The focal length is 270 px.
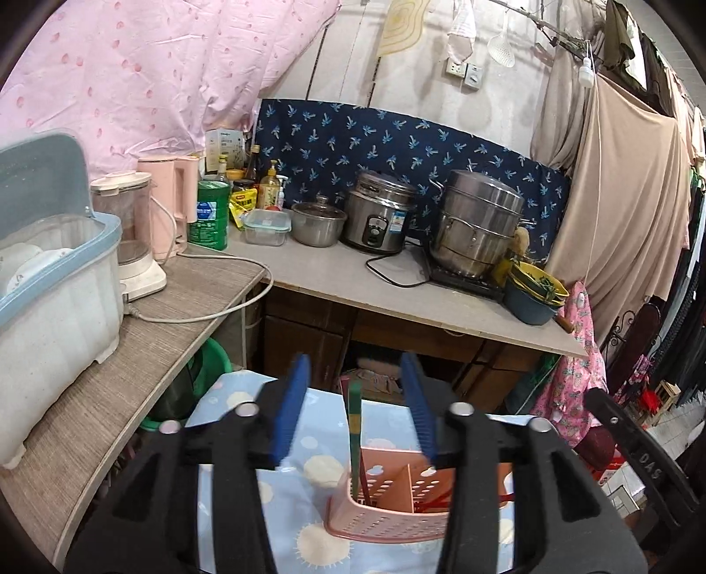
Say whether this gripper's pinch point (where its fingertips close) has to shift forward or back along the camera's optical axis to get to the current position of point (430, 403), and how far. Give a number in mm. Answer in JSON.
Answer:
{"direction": "back", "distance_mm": 49}

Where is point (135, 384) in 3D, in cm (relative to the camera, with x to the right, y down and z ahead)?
(-29.3, 13.1, 25.8)

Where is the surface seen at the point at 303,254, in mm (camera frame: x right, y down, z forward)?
(-151, -94, 800)

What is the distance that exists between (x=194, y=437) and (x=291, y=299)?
742mm

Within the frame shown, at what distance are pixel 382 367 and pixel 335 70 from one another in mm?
1354

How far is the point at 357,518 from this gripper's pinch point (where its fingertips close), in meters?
0.18

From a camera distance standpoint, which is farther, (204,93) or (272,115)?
(272,115)

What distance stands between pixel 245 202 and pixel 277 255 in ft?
0.96

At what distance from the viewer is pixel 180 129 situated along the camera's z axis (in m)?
0.58

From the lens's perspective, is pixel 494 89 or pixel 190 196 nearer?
pixel 190 196

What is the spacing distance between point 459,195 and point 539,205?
0.53 metres

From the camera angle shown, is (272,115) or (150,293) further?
(272,115)

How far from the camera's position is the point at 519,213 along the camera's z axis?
74.1 cm

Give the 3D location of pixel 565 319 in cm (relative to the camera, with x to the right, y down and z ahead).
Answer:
(79.7, 12.4, 79.3)

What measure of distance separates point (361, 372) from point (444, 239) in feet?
2.16

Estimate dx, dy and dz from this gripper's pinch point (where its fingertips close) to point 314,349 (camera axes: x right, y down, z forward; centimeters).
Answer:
(-12.9, 17.1, 74.4)

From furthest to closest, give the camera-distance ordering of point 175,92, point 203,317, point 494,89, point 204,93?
point 494,89, point 204,93, point 175,92, point 203,317

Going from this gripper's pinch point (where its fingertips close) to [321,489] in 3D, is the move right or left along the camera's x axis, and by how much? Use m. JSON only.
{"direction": "left", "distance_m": 0.041}

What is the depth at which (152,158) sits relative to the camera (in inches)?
16.89

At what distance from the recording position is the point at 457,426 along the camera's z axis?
7.0 centimetres

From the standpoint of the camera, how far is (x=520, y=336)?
26.49 inches

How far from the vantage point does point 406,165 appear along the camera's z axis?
1.02 meters

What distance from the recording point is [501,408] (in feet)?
3.36

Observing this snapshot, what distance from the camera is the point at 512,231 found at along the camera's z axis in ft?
2.51

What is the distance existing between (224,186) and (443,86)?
1.02m

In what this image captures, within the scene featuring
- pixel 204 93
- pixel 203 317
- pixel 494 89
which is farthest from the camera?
pixel 494 89

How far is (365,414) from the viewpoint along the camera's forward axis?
406 millimetres
